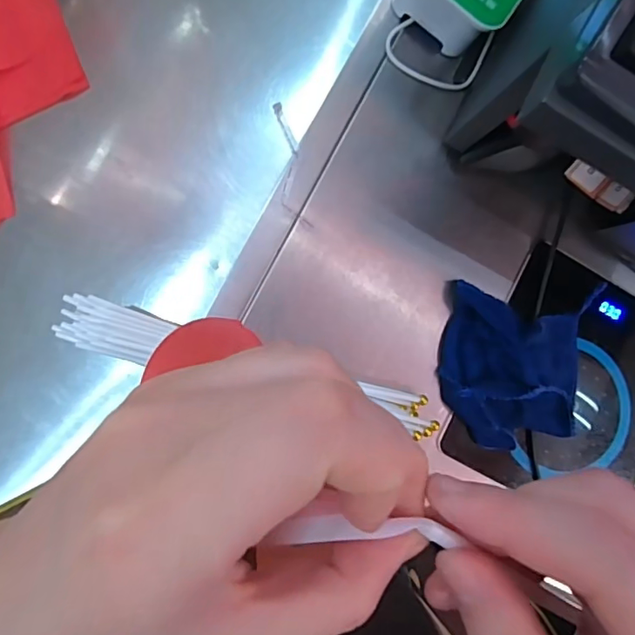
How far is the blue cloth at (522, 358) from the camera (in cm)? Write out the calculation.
Edge pixels: (492, 295), (493, 450)
True size ~ 14.2 cm
Size in the image = sqrt((493 - 492)**2 + (450 - 295)**2) = 155 px
Focal length ~ 510 px
Depth = focal length * true size / size in the image = 510 * 14.2 / 155 = 46.7 cm
